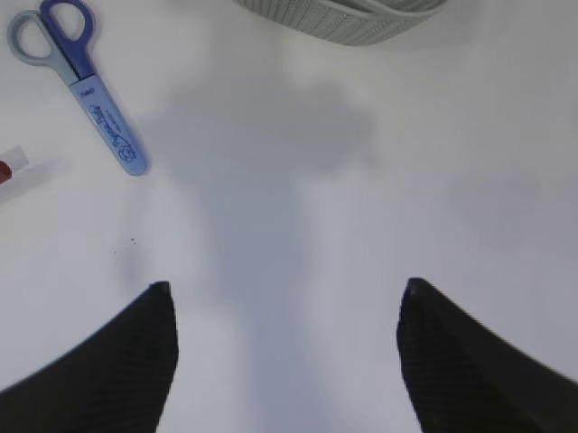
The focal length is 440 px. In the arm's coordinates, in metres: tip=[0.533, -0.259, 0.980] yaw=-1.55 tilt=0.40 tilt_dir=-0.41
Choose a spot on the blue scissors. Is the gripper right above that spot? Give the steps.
Blue scissors: pixel (80, 80)
Where the gripper would land: (233, 218)
Offset right in the image ≈ -0.095 m
Offset up in the image ≈ 0.090 m
Image right, in the arm's axes = (cos(yaw), sin(yaw)) = (cos(-1.55), sin(-1.55)) = (0.021, -1.000)
Image up, in the arm's axes = (-sin(yaw), cos(yaw)) = (1.000, 0.021)
Move = offset right * image right + offset up * image up = -0.095 * (0.021, -1.000) + 0.090 * (1.000, 0.021) = (0.088, 0.097) m
New position = tip + move = (0.533, -0.259) + (0.088, 0.097) = (0.621, -0.162) m
Distance to move = sqrt(0.088^2 + 0.097^2) = 0.131 m
Lined up (within 0.02 m)? 0.131 >= 0.02, so no
